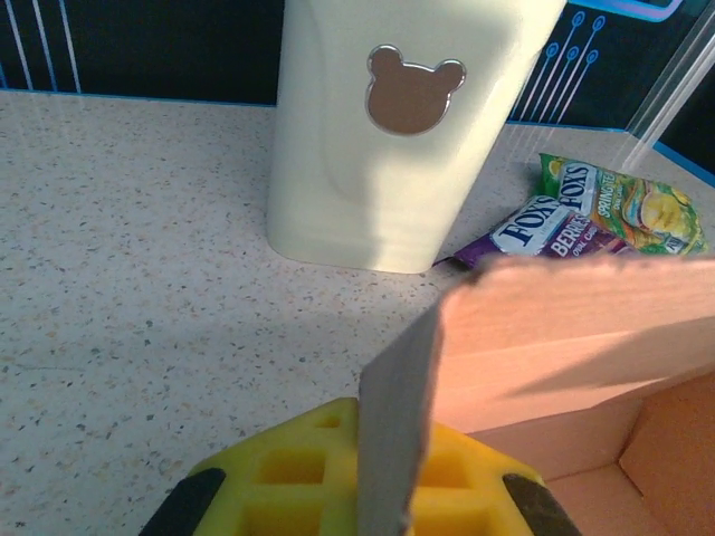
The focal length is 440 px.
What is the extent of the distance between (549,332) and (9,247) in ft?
0.913

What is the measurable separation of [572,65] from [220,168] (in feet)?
1.665

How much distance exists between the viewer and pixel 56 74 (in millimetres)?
390

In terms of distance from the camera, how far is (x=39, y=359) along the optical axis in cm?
19.4

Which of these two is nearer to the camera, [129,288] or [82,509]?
[82,509]

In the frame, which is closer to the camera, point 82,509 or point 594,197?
point 82,509

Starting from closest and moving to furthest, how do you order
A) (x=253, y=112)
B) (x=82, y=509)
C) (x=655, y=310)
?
(x=655, y=310) → (x=82, y=509) → (x=253, y=112)

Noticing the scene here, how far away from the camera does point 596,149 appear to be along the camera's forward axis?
0.571 meters

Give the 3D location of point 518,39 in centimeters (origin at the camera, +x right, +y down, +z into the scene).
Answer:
(7.3, -10.3, 19.5)

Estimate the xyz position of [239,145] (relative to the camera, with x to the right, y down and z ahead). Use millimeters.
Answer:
(-101, -104, 372)

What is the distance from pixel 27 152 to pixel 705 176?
2.631 feet

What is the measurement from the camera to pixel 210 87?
445 mm

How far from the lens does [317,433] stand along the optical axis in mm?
75

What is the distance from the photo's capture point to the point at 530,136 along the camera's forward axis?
1.797 feet

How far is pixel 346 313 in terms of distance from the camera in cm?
25.6

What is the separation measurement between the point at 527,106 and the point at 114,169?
1.743ft

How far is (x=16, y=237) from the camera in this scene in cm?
24.3
